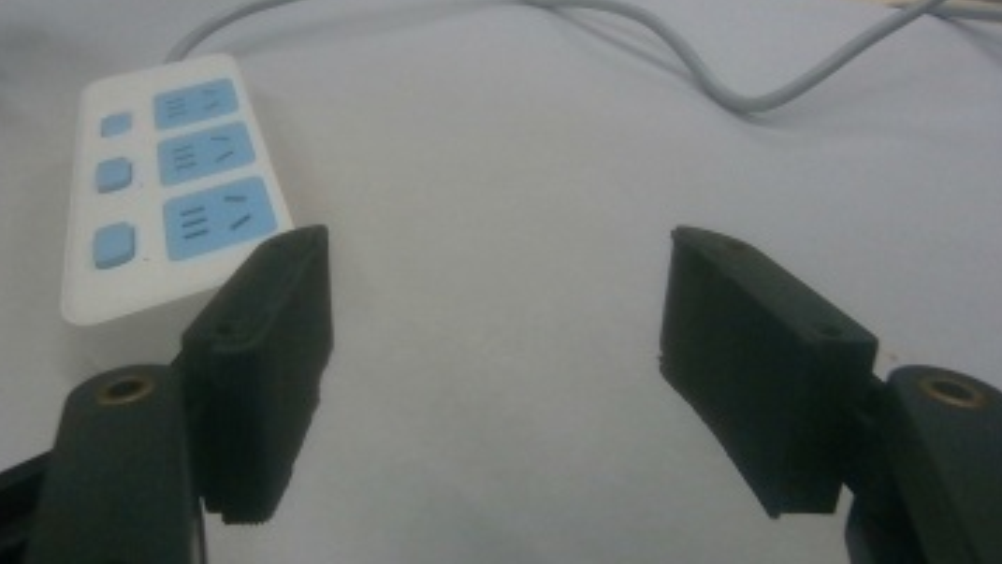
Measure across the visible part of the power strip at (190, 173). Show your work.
Physical size ≈ 6.9 cm
Endpoints: (69, 211), (265, 151)
Apparent size = √((265 − 69)² + (211 − 151)²) = 205 px
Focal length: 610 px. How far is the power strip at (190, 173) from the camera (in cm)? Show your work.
Distance from the camera = focal length × physical size / apparent size = 610 × 6.9 / 205 = 20.5 cm
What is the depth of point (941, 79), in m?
0.300
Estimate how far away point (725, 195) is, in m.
0.244
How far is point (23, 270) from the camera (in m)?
0.232
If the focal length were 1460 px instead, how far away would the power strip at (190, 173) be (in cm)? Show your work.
Distance from the camera = focal length × physical size / apparent size = 1460 × 6.9 / 205 = 49.1 cm
